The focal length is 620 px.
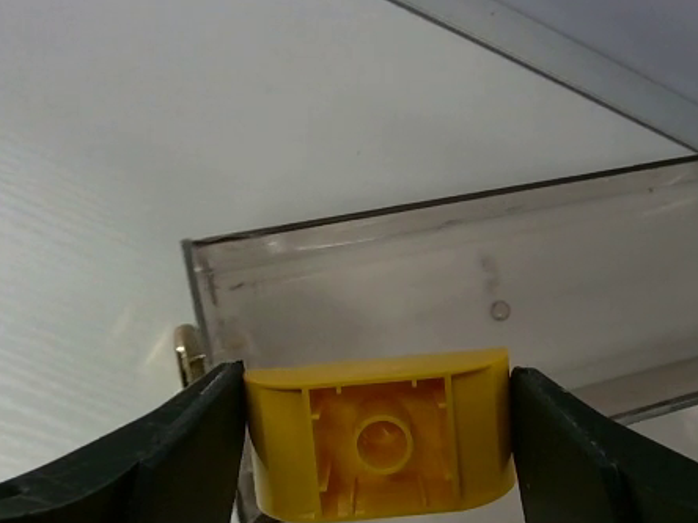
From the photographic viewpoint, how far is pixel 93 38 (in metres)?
0.235

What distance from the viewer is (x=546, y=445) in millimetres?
109

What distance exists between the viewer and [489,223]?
0.252 m

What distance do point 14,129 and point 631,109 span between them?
253 mm

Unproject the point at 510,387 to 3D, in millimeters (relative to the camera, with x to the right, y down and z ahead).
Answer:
(36, 28, 136)

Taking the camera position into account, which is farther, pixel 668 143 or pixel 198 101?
pixel 668 143

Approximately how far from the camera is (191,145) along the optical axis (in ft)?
0.775

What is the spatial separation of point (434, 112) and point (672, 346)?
0.143m

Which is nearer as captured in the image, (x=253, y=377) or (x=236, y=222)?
(x=253, y=377)

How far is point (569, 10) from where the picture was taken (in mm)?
274

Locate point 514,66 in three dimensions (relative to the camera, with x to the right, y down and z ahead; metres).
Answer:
(0.071, -0.083, 0.264)

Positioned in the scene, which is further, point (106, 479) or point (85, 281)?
point (85, 281)

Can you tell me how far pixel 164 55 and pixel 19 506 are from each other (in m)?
0.203

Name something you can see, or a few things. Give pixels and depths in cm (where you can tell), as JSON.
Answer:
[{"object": "yellow brick", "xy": [382, 437], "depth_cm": 12.5}, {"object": "clear smoky bin", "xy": [540, 280]}]

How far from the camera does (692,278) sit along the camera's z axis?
0.872ft

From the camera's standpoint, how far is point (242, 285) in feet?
0.761

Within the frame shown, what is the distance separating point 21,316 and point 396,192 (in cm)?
14.4

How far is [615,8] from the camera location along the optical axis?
0.265 meters
